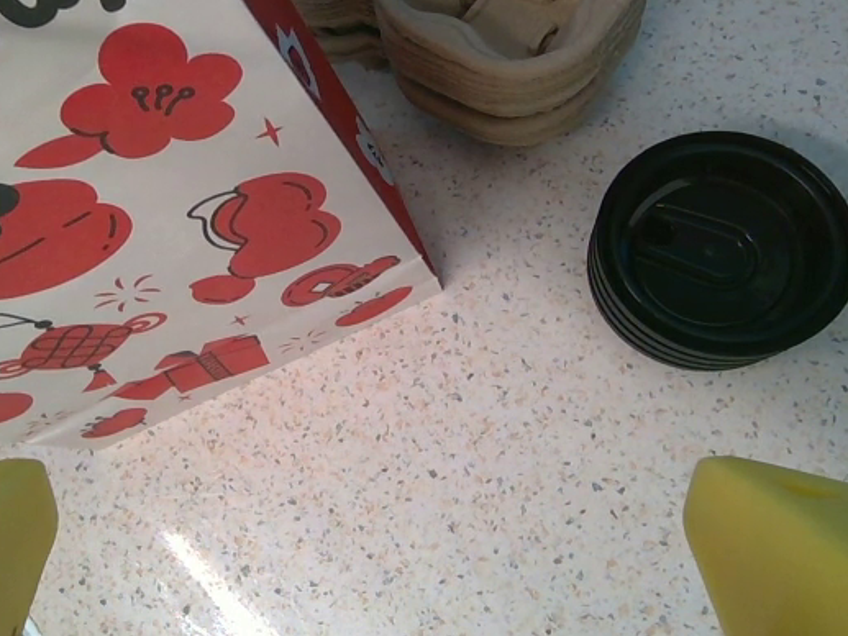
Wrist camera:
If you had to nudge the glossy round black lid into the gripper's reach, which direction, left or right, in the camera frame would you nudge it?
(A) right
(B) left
B
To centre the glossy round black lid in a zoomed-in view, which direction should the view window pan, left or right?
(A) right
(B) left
A
